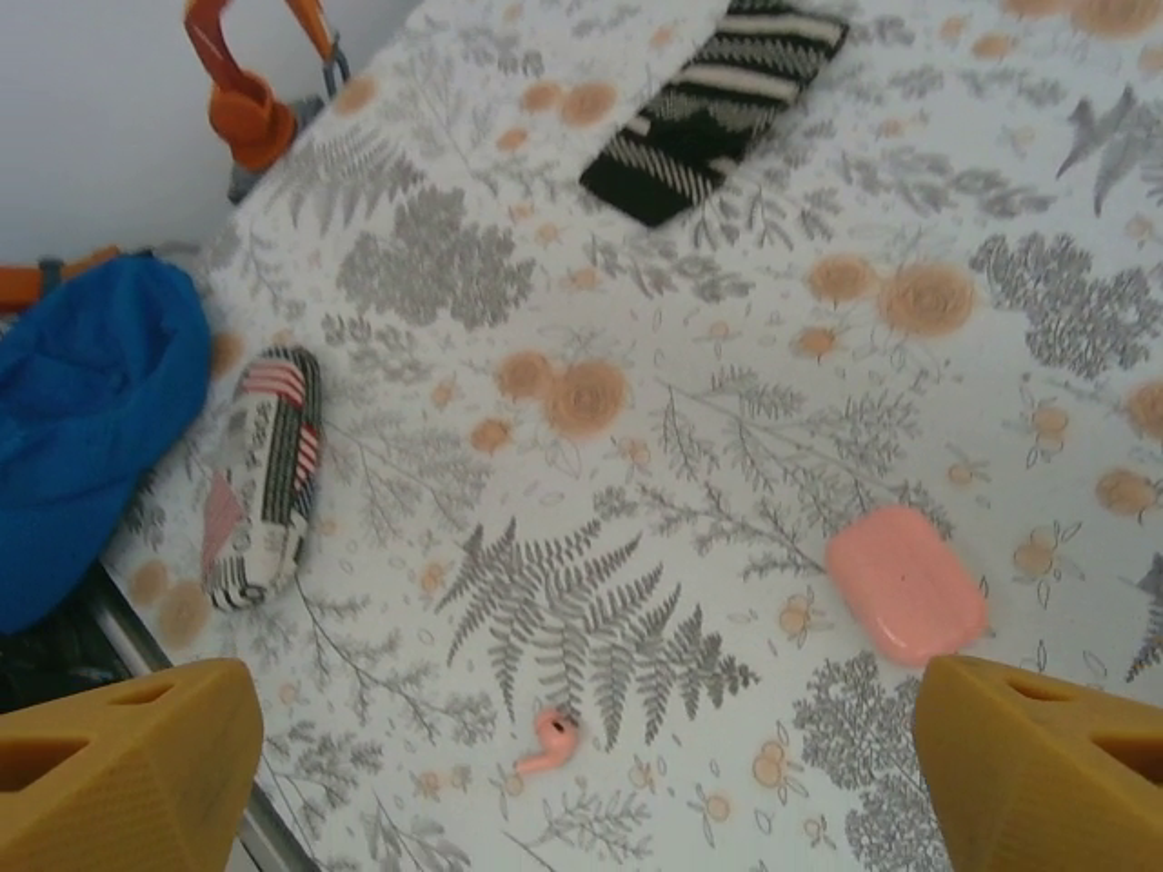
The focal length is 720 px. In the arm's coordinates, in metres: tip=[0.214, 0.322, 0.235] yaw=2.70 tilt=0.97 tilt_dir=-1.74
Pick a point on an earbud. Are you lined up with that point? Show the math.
Earbud: pixel (555, 731)
Where the gripper would land if it went straight down: (788, 754)
Offset right in the picture ≈ -0.095 m
Offset up in the picture ≈ 0.011 m
Picture right, in the arm's axes = (cos(yaw), sin(yaw)) = (cos(2.70), sin(2.70)) = (-0.904, 0.427)
Picture up, in the arm's axes = (-sin(yaw), cos(yaw)) = (-0.427, -0.904)
Move = offset right × picture right + offset up × picture up = -0.095 × (-0.904, 0.427) + 0.011 × (-0.427, -0.904) = (0.081, -0.051) m
Target = tip + move = (0.214, 0.322) + (0.081, -0.051) = (0.295, 0.271) m
Length of the move = √(0.081² + (-0.051)²) = 0.096 m
Lined up (within 0.02 m)? 0.096 ≥ 0.02, so no
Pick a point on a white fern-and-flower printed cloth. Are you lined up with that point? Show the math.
White fern-and-flower printed cloth: pixel (607, 431)
Where the gripper would land if it went straight down: (788, 754)
Offset right in the picture ≈ -0.071 m
Offset up in the picture ≈ 0.153 m
Picture right, in the arm's axes = (cos(yaw), sin(yaw)) = (cos(2.70), sin(2.70)) = (-0.904, 0.427)
Picture up, in the arm's axes = (-sin(yaw), cos(yaw)) = (-0.427, -0.904)
Move = offset right × picture right + offset up × picture up = -0.071 × (-0.904, 0.427) + 0.153 × (-0.427, -0.904) = (-0.001, -0.169) m
Target = tip + move = (0.214, 0.322) + (-0.001, -0.169) = (0.213, 0.153) m
Length of the move = √((-0.001)² + (-0.169)²) = 0.169 m
Lined up (within 0.02 m)? 0.169 ≥ 0.02, so no
